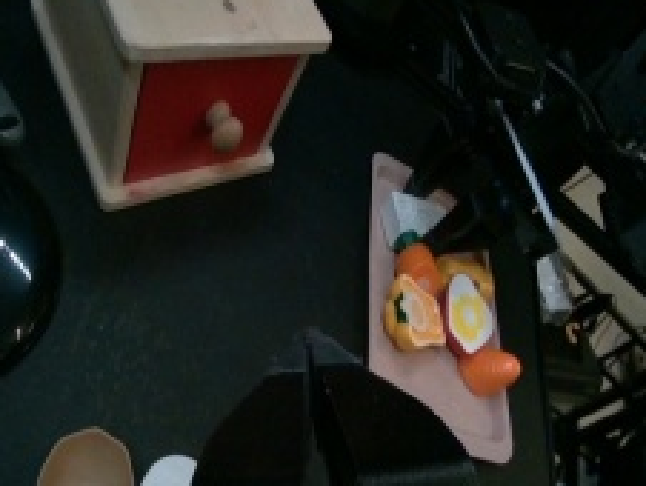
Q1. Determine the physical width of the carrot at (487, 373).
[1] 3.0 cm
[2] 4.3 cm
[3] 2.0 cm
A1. 2

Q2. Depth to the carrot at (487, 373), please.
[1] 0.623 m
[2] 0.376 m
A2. 2

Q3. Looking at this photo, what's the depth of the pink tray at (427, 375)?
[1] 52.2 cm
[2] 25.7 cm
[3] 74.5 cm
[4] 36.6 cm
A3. 4

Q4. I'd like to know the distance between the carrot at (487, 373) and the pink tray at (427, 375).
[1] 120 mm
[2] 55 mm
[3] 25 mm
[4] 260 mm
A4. 2

